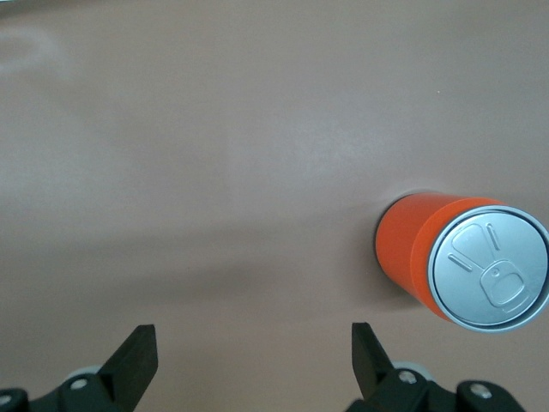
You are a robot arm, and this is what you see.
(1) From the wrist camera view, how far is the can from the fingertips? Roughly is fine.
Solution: 356 mm.
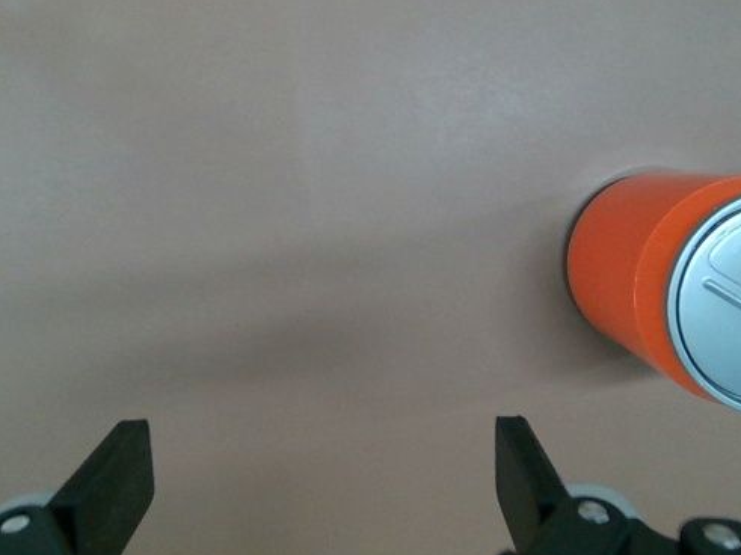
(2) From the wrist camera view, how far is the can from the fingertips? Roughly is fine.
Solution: 347 mm.
